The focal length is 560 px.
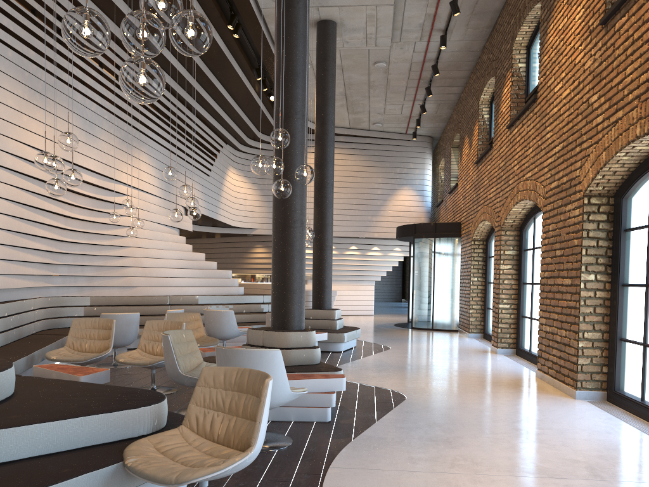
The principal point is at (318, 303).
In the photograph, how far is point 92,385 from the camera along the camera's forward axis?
142 inches

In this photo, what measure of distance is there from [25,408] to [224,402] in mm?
1037

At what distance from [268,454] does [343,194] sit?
15188mm

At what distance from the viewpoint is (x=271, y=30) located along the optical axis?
35.1 feet

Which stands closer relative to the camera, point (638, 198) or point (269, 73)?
point (638, 198)

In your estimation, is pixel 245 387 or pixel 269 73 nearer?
pixel 245 387

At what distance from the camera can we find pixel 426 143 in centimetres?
1871

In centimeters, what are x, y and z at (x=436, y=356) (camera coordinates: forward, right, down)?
(940, 200, 89)

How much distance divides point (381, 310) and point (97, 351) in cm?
1830

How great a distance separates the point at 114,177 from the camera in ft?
30.6

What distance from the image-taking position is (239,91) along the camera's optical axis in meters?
13.5

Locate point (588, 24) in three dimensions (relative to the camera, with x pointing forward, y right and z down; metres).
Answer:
(5.97, 2.89, -2.99)

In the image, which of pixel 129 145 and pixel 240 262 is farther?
pixel 240 262

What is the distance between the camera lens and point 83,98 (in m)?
8.27

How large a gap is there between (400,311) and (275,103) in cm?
1783

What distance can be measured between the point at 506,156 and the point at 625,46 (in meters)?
4.50

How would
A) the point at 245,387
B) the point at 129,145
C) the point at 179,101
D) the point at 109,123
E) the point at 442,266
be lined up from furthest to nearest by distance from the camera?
the point at 442,266 > the point at 179,101 > the point at 129,145 > the point at 109,123 > the point at 245,387

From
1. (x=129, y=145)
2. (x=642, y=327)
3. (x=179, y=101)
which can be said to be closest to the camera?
(x=642, y=327)

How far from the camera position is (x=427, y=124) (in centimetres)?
1737

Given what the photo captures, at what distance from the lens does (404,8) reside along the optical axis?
10.0 metres

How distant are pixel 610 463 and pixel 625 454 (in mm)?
306

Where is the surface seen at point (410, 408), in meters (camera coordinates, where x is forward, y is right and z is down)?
(5.55, 0.92, 1.03)

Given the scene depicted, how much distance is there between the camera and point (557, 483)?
3518 mm
